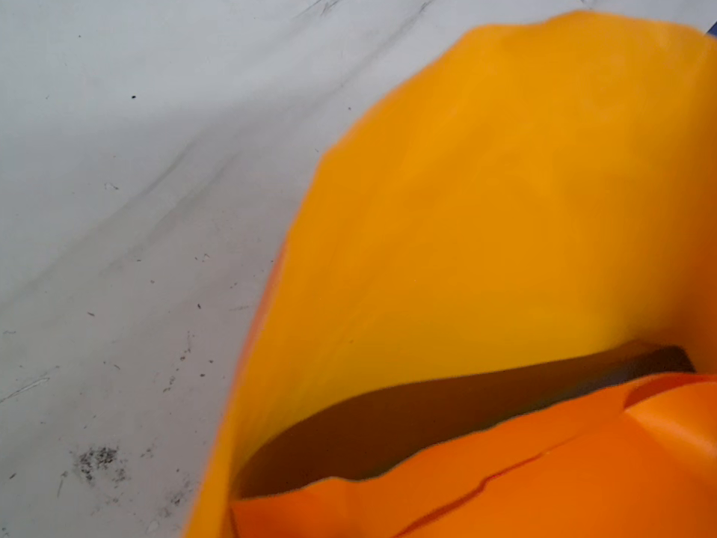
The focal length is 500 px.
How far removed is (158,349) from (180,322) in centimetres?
1.6

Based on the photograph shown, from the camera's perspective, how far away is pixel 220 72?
321 mm

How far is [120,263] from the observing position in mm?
248

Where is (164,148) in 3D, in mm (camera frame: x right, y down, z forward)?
(-110, -62, 286)

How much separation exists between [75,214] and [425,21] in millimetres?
273

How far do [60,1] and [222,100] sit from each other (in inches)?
4.65

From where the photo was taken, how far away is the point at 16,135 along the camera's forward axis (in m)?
0.268

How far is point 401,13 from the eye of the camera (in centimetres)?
38.9

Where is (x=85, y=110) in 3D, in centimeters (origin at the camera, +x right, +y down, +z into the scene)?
(-15.5, -8.2, 28.6)

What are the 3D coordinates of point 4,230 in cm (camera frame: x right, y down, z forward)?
(-17.5, -1.7, 24.1)

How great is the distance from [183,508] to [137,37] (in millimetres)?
263

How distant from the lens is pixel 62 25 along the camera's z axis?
1.015 ft

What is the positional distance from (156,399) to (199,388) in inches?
0.78

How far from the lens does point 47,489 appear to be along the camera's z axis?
19.3cm

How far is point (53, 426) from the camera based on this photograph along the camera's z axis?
205 mm

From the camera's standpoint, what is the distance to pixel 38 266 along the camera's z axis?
0.237 m

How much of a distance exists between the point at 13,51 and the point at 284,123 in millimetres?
159

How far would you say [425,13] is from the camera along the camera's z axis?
1.294ft
